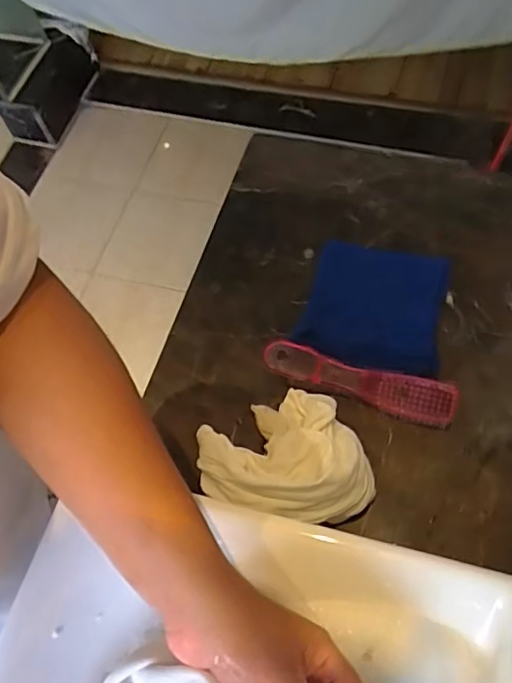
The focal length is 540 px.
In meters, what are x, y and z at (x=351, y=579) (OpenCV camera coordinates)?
(0.065, 0.161, 0.345)

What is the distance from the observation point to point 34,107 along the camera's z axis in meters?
1.713

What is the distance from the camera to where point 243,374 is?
55.1cm

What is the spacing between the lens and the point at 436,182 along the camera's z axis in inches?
26.33

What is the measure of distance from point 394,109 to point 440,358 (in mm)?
1278

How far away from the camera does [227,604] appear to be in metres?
0.265

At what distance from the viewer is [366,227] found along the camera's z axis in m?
0.641

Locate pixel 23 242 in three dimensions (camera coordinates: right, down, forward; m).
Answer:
(-0.120, -0.049, 0.307)

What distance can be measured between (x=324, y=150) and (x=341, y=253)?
153 mm

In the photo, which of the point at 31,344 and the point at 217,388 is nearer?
the point at 31,344

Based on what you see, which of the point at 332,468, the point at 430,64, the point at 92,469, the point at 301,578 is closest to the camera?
the point at 92,469

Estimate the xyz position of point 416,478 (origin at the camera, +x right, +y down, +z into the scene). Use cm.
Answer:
(15.3, 13.0, 49.1)

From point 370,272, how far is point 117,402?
1.157 feet

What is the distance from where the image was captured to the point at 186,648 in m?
0.272

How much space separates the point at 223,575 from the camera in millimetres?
279

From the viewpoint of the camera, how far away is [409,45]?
4.255 feet

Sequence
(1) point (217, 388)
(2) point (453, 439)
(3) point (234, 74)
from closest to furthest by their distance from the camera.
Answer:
(2) point (453, 439) < (1) point (217, 388) < (3) point (234, 74)

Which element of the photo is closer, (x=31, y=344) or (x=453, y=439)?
(x=31, y=344)

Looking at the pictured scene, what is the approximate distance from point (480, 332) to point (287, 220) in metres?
0.252

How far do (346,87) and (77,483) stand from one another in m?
1.530

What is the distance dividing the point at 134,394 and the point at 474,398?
1.103 ft

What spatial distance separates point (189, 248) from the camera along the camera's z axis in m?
1.489

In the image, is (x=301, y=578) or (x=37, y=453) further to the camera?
(x=301, y=578)
